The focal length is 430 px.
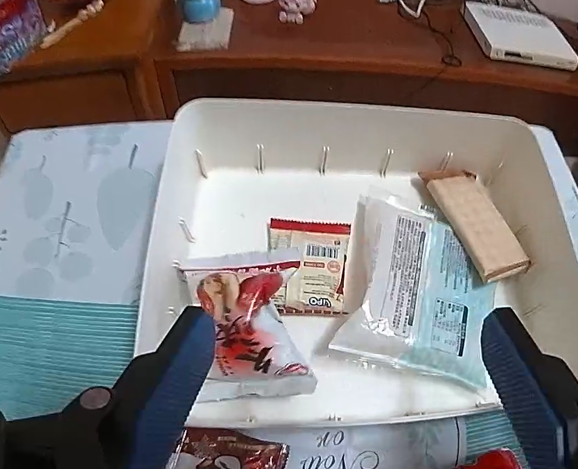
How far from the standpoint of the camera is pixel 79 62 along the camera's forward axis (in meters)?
0.765

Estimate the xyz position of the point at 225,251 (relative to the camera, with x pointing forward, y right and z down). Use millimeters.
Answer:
(368, -55, 15)

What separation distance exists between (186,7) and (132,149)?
0.731 meters

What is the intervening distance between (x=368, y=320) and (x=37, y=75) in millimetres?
877

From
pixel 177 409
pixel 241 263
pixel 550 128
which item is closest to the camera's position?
pixel 177 409

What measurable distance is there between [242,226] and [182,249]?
0.060m

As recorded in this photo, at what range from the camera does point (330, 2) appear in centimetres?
105.7

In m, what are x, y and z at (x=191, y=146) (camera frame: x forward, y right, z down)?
(0.362, -0.086, -0.075)

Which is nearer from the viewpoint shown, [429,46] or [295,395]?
[295,395]

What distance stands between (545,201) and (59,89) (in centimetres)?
94.9

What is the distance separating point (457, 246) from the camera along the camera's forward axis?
13.55 inches

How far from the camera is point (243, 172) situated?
405mm

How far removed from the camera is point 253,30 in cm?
98.2

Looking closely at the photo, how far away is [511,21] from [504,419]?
1160 millimetres

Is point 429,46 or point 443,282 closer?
point 443,282

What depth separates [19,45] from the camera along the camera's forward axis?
2.374 feet

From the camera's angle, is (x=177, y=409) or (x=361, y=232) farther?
(x=361, y=232)

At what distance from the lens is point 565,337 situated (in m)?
0.277

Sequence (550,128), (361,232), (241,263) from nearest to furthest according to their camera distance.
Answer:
(241,263) → (361,232) → (550,128)

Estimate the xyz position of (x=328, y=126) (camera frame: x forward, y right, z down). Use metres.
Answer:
(0.357, 0.033, -0.093)

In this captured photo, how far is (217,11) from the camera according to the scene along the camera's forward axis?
99.3 cm

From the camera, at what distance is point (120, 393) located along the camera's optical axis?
85mm

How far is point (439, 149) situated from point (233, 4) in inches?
35.74
